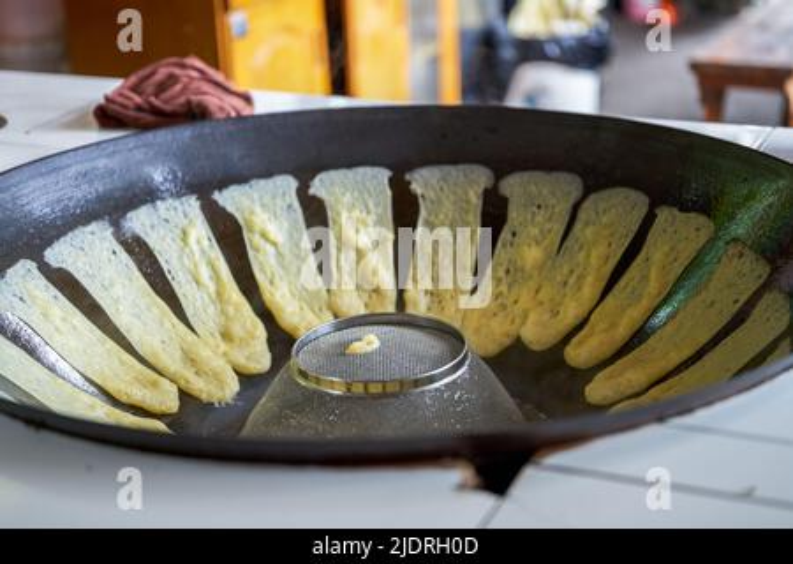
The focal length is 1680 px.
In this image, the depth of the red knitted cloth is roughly 6 feet.
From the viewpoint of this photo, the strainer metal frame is 5 feet away.
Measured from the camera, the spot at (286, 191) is 6 feet away.
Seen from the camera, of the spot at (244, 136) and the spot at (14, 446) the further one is the spot at (244, 136).
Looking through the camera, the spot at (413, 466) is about 4 feet away.
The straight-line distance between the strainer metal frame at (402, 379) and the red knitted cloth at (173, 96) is 2 feet.
